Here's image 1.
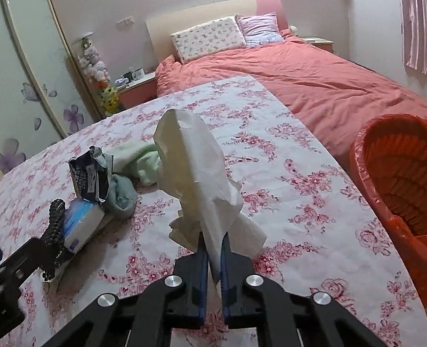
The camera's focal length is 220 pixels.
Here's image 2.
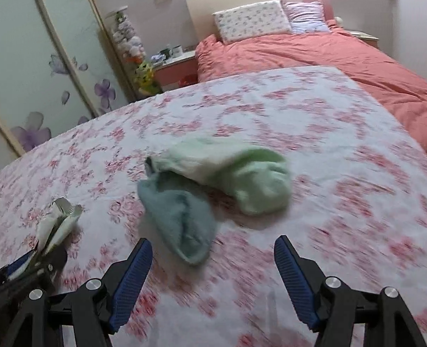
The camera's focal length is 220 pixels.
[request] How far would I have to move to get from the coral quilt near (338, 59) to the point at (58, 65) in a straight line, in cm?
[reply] 182.6
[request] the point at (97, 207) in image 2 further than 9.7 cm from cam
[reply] Yes.
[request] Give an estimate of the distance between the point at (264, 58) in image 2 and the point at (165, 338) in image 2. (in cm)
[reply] 143.0
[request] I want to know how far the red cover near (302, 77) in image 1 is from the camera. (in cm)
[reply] 108.9
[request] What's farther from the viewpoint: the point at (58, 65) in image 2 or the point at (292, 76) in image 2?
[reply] point at (58, 65) in image 2
